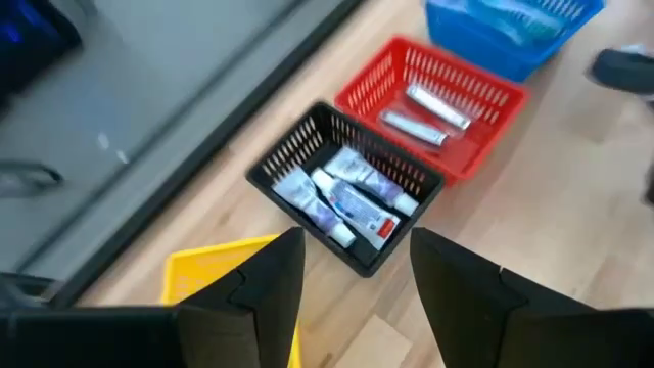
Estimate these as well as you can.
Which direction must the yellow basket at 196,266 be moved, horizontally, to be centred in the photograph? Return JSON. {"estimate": "right"}
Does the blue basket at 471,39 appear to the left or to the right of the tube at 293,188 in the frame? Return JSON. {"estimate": "right"}
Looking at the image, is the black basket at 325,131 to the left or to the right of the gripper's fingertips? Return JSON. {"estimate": "left"}
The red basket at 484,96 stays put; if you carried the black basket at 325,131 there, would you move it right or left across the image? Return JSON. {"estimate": "right"}
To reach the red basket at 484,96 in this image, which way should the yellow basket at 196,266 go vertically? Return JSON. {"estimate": "up"}
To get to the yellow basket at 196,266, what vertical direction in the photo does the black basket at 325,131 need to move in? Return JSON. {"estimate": "down"}
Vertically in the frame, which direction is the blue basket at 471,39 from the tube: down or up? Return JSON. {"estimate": "up"}
